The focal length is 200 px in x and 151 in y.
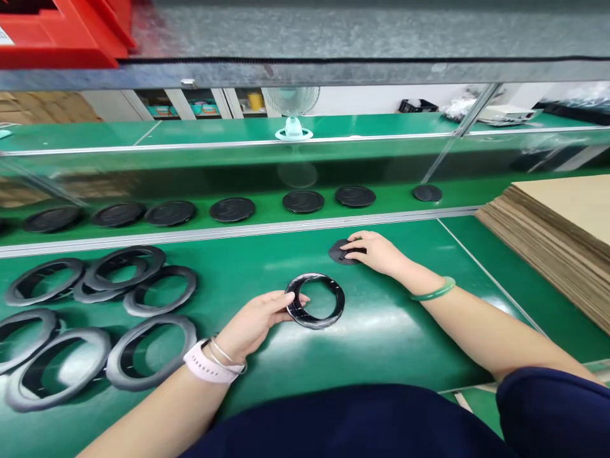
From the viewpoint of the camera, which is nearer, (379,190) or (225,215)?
(225,215)

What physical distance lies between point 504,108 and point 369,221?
4.000 feet

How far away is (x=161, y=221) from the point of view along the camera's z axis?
1.737 ft

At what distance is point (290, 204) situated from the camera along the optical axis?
54.9 centimetres

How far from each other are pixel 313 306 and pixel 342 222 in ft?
0.882

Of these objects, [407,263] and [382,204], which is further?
[382,204]

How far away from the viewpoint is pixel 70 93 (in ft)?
4.229

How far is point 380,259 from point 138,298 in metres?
0.474

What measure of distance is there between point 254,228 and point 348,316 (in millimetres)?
309

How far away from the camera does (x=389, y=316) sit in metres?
0.348

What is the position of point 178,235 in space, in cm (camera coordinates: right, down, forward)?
(-26.4, 1.8, 42.9)

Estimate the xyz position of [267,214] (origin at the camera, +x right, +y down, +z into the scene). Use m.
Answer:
(-0.099, -0.051, 0.529)

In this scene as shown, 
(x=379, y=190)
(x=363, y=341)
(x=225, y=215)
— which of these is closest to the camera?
(x=363, y=341)

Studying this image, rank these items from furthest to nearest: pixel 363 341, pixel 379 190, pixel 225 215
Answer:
pixel 379 190 > pixel 225 215 > pixel 363 341

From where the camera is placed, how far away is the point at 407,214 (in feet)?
1.803

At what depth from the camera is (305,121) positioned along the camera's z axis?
1.878m

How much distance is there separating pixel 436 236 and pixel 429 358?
326 millimetres

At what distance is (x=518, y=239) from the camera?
43.2 centimetres

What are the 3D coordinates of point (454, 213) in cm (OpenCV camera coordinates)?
(42.9, -6.1, 54.4)

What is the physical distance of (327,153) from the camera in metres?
1.047

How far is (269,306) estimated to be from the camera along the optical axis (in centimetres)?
30.1

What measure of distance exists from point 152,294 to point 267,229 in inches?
11.03

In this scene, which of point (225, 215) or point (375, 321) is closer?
point (375, 321)
